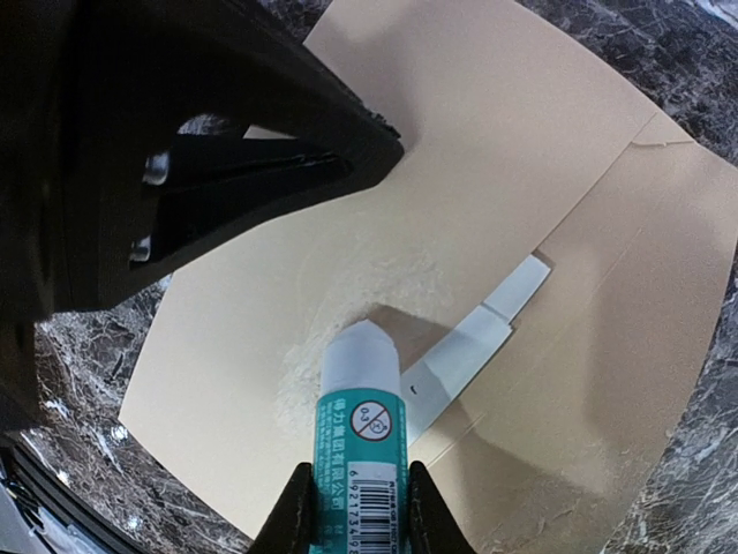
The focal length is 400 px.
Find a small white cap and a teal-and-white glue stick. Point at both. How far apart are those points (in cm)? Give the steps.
Small white cap: at (360, 360), depth: about 9.5 cm
Teal-and-white glue stick: at (360, 470), depth: about 7.6 cm
Offset in the image plane: about 2.0 cm
Depth offset = 9.5 - 7.6 = 1.9 cm
Total distance = sqrt(offset in the image plane^2 + depth offset^2) = sqrt(2.0^2 + 1.9^2) = 2.8 cm
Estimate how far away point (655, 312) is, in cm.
9.0
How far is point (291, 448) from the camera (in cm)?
13.2
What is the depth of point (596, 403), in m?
0.097
